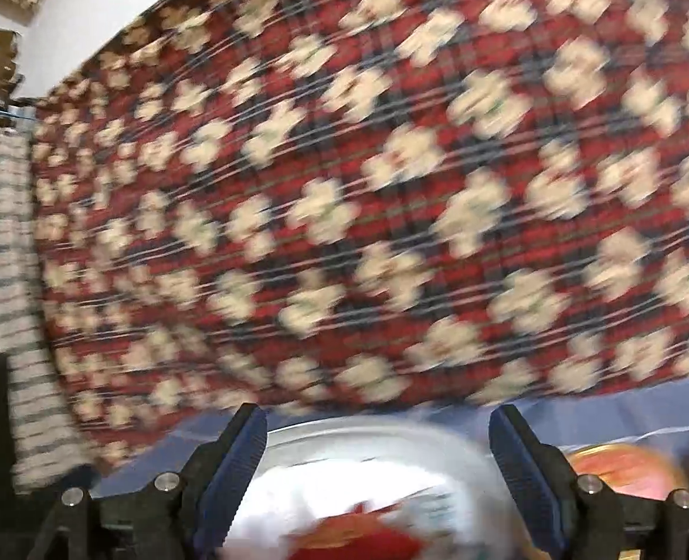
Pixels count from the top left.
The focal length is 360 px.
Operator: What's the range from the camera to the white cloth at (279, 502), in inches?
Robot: 10.8 in
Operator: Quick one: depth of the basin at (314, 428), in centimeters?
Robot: 31.7 cm
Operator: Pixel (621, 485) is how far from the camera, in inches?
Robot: 5.6 in
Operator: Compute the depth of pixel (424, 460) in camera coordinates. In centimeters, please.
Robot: 27.8 cm
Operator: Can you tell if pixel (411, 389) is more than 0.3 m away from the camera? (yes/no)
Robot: Yes
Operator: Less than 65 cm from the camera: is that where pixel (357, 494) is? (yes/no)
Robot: Yes
